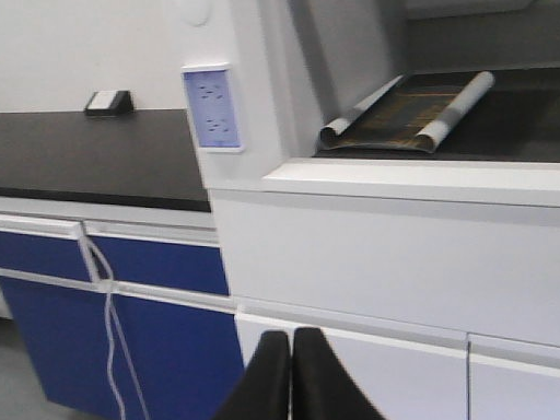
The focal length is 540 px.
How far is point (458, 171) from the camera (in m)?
0.636
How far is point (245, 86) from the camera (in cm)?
68.6
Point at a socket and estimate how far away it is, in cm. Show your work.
Position in the image: (207, 84)
Endpoints: (204, 67), (219, 150)
Size in the image = √((219 - 204)² + (150 - 67)²) = 84 px
Real size ≈ 10.9 cm
Distance from the camera = focal length · real size / size in the image = 540 · 10.9 / 84 = 70.1 cm
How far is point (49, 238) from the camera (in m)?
1.189
